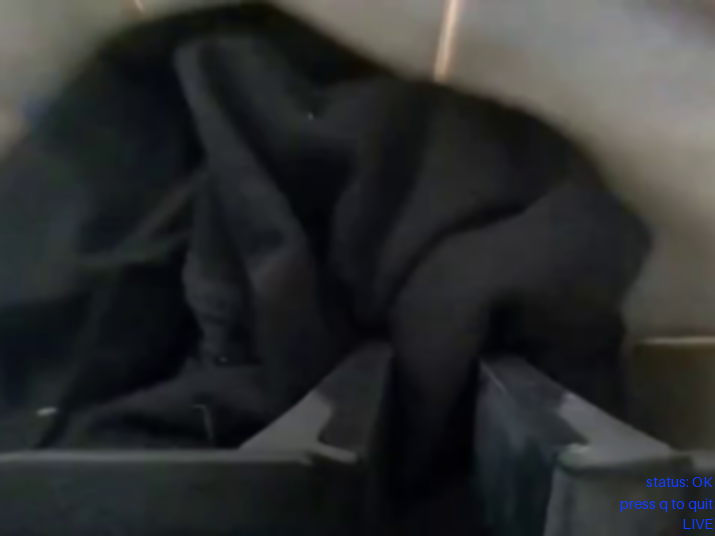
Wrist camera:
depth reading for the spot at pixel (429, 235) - 4 inches
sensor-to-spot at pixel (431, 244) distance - 4 inches
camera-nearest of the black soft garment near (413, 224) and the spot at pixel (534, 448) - the spot at pixel (534, 448)
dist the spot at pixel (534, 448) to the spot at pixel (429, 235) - 2 inches
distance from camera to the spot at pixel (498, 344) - 4 inches
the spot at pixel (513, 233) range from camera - 4 inches
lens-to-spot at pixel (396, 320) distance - 4 inches
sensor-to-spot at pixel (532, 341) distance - 4 inches
